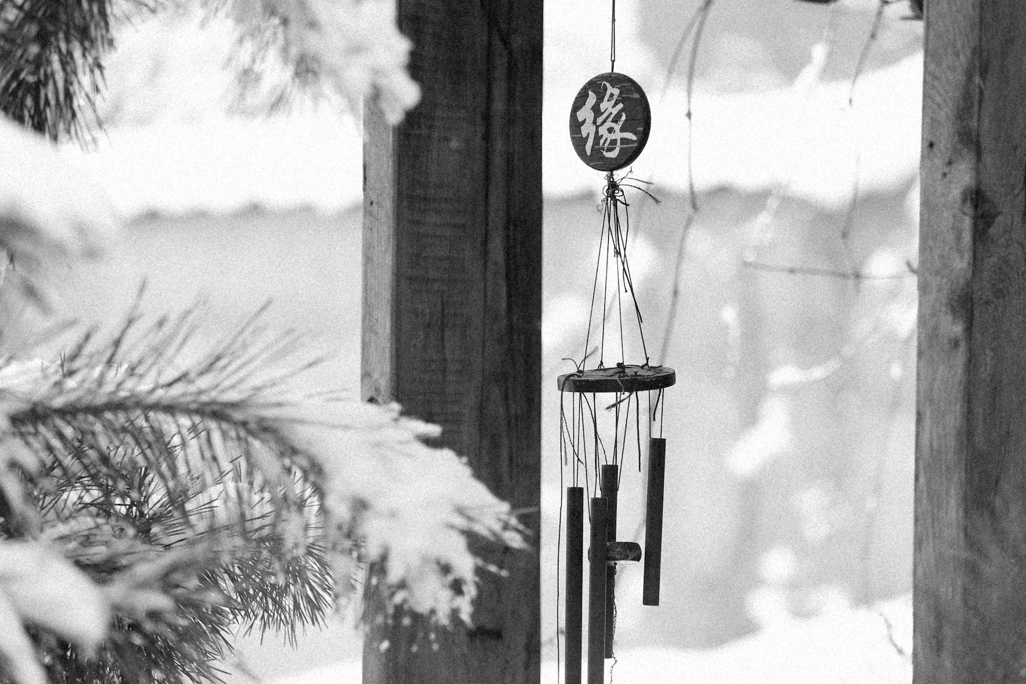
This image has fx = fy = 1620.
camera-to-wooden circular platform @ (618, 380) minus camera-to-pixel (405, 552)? 13.5 inches, approximately.
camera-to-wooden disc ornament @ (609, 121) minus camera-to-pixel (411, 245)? 6.1 inches, approximately.
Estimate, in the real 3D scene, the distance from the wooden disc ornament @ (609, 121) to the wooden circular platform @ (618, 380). Estimated: 8.4 inches.
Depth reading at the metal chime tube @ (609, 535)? Somewhere near 46.2 inches.
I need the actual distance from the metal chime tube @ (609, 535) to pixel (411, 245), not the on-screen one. Roughly 11.1 inches in a straight line.
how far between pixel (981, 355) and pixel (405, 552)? The distance is about 20.8 inches.
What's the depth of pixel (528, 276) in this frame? I'd estimate 42.0 inches.
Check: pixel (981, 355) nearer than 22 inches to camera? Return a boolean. false
